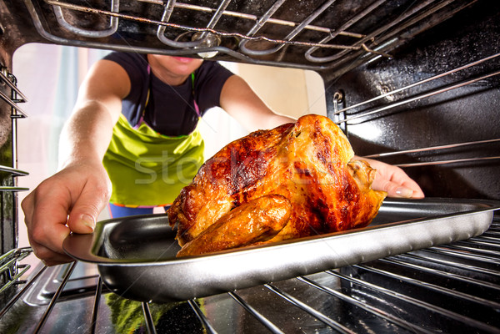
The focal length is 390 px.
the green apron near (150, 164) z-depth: 118.0 centimetres
